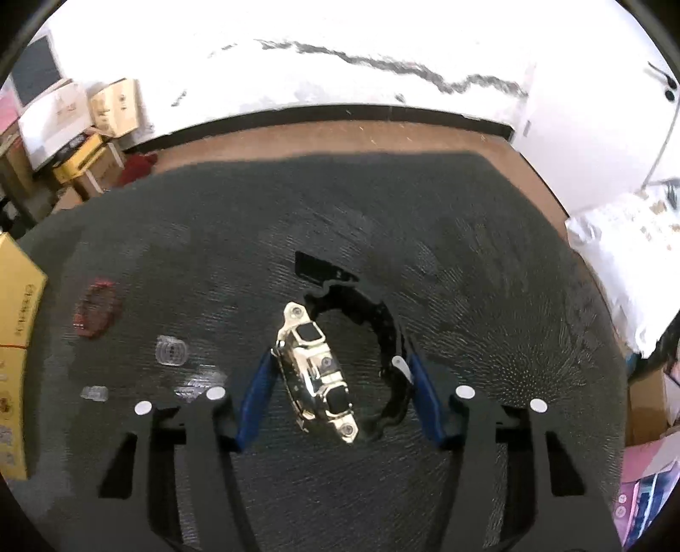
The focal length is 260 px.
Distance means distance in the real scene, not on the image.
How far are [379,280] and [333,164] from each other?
0.149 m

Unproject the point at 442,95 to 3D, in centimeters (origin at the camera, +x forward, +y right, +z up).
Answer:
(108.9, 55.2, 100.1)

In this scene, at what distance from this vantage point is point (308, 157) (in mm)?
266

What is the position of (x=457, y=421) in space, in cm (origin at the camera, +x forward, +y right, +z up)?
(6.5, 3.5, -4.3)

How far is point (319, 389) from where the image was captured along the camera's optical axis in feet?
0.269

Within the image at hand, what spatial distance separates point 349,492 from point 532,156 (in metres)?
1.661

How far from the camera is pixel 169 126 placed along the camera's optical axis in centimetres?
110.6

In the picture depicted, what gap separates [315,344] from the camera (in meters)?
0.091

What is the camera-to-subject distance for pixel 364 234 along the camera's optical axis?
20.2 centimetres

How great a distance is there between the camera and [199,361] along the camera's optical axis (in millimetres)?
146

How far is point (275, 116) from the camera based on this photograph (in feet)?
3.888

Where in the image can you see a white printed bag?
(616, 255)

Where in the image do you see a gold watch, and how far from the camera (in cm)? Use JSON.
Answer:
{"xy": [315, 370], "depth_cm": 8.5}

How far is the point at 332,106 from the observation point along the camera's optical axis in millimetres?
1167

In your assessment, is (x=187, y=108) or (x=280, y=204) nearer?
(x=280, y=204)

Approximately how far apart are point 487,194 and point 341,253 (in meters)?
0.178

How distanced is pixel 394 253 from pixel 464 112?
1.503 meters

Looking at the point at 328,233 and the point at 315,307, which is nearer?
the point at 315,307

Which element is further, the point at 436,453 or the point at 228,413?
the point at 436,453
